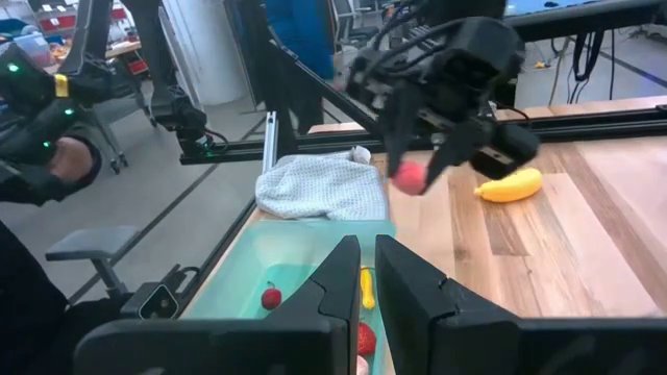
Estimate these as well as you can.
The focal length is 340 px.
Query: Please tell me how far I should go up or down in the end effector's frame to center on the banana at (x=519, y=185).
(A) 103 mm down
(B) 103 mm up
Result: (A)
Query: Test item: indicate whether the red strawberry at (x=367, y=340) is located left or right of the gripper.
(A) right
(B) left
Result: (A)
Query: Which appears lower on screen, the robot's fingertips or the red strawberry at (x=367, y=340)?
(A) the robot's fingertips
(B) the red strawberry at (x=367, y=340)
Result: (B)
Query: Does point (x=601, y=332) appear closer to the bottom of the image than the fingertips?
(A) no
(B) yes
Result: (B)
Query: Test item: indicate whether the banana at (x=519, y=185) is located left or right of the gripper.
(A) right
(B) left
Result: (A)
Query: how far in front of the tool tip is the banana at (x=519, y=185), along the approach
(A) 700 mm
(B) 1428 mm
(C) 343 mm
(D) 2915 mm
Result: (C)
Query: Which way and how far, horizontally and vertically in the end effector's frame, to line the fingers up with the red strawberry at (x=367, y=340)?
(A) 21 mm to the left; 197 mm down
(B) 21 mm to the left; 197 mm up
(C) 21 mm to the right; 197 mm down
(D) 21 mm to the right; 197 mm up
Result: (C)
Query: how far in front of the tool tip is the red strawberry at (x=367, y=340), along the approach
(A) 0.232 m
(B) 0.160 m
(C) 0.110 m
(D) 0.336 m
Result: (B)
